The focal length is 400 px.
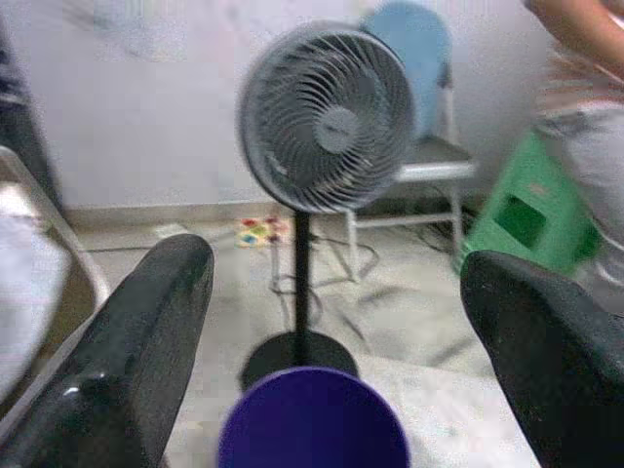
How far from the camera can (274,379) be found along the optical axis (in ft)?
2.141

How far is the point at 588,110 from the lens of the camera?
0.848 meters

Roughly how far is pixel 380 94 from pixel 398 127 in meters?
0.054

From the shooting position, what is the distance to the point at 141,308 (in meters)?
0.065

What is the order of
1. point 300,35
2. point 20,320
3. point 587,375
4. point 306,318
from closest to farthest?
point 587,375 < point 20,320 < point 300,35 < point 306,318

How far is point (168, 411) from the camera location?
0.073 metres

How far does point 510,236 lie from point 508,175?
0.578ft

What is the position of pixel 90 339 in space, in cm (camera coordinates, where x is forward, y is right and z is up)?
(5.8, -3.3, -1.6)

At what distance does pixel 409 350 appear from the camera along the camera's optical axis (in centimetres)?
107.4

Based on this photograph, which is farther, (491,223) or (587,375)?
(491,223)

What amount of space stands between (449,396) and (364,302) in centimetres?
35.7

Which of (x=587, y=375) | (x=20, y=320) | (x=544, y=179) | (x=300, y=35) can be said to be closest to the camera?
(x=587, y=375)

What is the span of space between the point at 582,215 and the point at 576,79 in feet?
1.031

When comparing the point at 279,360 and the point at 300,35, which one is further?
the point at 279,360

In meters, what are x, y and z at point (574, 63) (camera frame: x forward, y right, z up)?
(0.870, 0.572, 0.373)

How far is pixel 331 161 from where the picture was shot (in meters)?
0.570

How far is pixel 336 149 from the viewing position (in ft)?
1.824

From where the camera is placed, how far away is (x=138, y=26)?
1189 mm

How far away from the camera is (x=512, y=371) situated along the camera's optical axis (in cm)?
8.0

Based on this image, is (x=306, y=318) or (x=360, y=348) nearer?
(x=306, y=318)

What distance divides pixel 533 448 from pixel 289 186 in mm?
514

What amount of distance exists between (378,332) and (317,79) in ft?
2.580

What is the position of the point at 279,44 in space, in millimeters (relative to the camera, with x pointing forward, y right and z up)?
(510, -46, 243)
